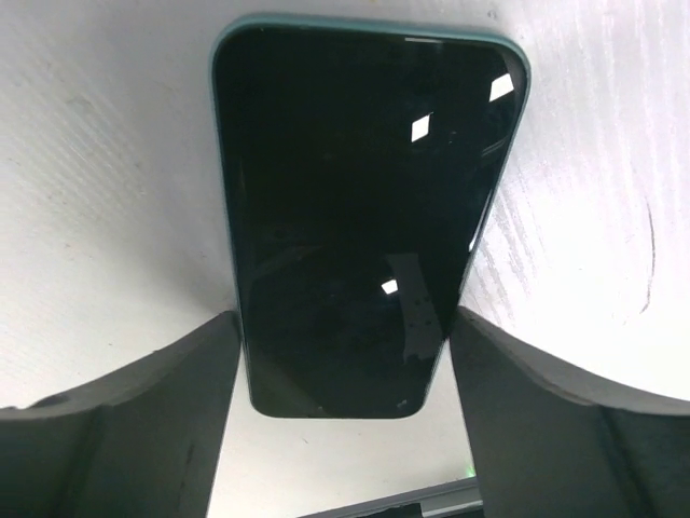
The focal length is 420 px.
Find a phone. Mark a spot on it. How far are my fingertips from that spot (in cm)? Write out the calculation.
Where the fingertips would meet: pixel (342, 314), depth ≈ 14.9 cm
Phone: pixel (368, 135), depth ≈ 9.9 cm
Forward = object depth - fingertip depth = 9.9 - 14.9 = -5.0 cm
Right of the fingertips ≈ 0.7 cm
Down from the fingertips ≈ -4.8 cm
Straight-line distance = sqrt(forward^2 + right^2 + down^2) = sqrt((-5.0)^2 + 0.7^2 + (-4.8)^2) = 7.0 cm
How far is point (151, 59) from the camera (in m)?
0.090
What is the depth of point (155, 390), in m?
0.084
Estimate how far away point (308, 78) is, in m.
0.090
